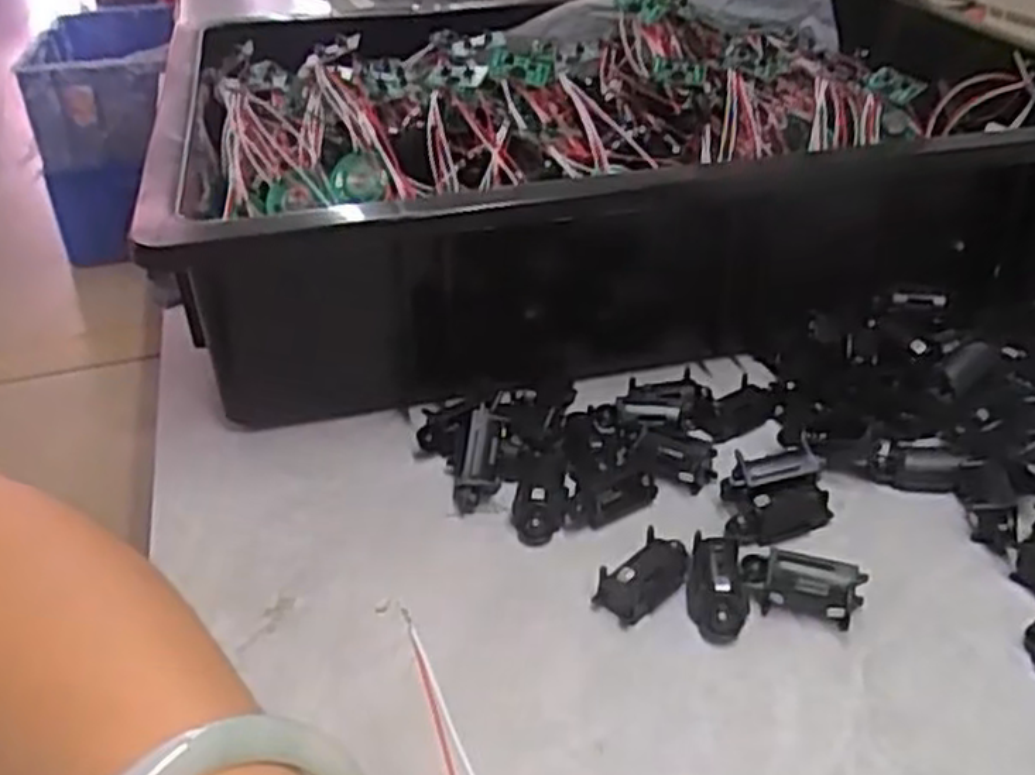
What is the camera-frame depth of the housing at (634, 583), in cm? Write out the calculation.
Edge pixels: (595, 608), (678, 540)
Actual size parallel to the image plane: about 3.4 cm
Apparent size = sqrt((678 - 595)^2 + (608 - 540)^2) = 107 px
Focal length: about 1020 px
Distance from the camera = focal length * actual size / apparent size = 1020 * 3.4 / 107 = 32.4 cm
